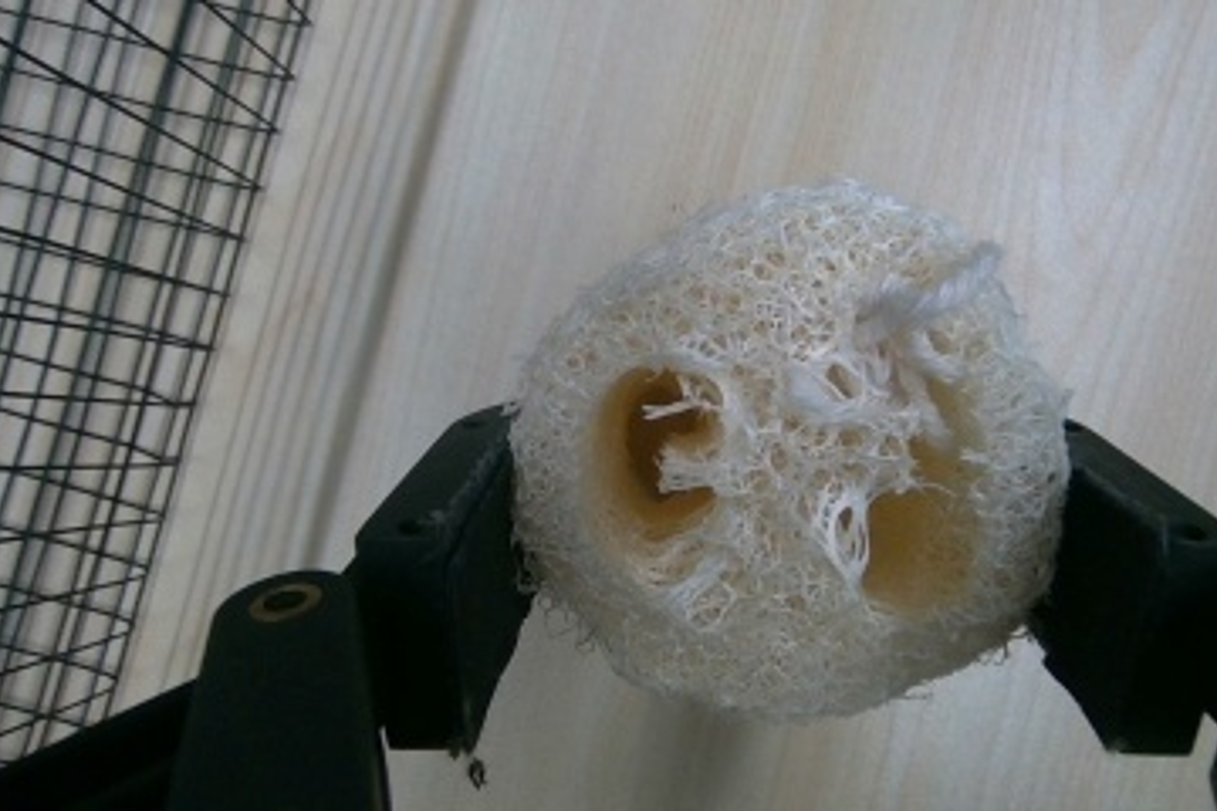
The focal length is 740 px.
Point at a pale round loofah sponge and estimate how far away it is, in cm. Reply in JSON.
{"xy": [789, 434], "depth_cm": 7.8}
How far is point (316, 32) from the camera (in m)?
0.172
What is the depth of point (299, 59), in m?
0.172
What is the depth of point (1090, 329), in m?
0.164
